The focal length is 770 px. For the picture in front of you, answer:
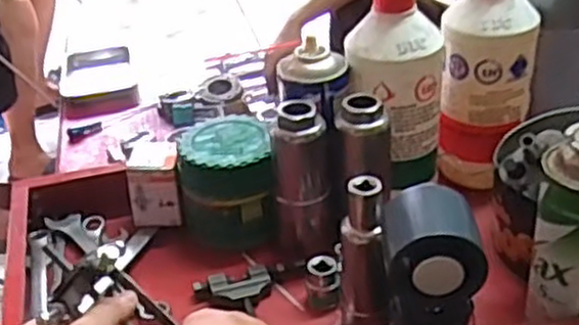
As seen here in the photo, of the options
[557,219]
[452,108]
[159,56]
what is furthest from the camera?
[159,56]

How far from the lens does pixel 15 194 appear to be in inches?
30.08

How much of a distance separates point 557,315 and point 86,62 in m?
2.148

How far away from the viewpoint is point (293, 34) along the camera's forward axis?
1809 millimetres

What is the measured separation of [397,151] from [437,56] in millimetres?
95

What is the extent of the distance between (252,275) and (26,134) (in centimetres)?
165.8

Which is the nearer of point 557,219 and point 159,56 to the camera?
point 557,219

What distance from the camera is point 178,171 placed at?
29.19 inches

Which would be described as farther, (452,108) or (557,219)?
(452,108)

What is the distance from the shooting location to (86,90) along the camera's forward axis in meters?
2.370

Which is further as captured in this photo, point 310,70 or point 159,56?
point 159,56

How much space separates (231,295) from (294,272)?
0.064 m

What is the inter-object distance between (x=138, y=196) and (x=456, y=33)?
0.344 m

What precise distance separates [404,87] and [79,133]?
1.570 m

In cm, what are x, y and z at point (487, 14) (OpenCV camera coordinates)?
(18.0, -13.5, 72.7)

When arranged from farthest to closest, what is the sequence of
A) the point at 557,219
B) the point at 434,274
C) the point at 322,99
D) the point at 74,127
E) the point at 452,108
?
the point at 74,127
the point at 452,108
the point at 322,99
the point at 557,219
the point at 434,274

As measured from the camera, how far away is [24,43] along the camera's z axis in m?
2.101

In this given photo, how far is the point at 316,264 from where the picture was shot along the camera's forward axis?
66.9cm

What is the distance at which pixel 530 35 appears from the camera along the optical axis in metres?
0.748

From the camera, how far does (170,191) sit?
0.749 metres

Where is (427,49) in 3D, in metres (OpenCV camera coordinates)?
(0.121, -0.100, 0.700)

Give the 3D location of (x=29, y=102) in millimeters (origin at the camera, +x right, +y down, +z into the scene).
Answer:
(-743, -171, 2164)

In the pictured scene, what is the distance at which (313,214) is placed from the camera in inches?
28.35
